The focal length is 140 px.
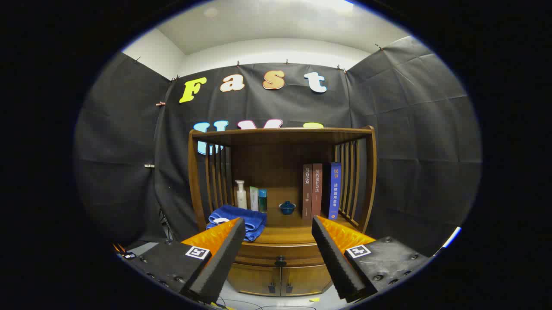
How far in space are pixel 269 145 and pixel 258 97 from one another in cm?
73.9

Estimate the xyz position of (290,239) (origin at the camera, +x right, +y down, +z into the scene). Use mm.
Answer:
(37, 290, 386)

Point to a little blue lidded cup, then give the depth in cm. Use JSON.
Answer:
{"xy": [287, 207], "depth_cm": 58.9}

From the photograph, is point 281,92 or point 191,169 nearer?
point 191,169

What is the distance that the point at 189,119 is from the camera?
3.548 feet

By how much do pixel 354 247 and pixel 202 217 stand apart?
0.47 metres

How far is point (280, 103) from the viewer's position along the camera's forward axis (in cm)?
117.6

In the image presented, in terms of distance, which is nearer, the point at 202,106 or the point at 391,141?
the point at 391,141

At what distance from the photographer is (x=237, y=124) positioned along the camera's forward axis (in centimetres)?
114.3

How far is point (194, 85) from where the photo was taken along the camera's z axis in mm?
1108

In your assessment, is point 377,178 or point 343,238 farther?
point 377,178

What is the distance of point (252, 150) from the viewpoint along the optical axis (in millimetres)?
731

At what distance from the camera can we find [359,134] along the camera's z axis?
396 mm

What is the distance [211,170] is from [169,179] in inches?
35.98

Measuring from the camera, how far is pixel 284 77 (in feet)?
3.99

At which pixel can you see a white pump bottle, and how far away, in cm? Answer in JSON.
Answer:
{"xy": [241, 194], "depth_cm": 60.7}

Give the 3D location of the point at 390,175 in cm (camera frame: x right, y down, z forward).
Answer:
(73.6, 11.4, 71.8)

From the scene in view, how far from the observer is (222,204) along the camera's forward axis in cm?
56.2

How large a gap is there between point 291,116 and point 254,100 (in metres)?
0.39
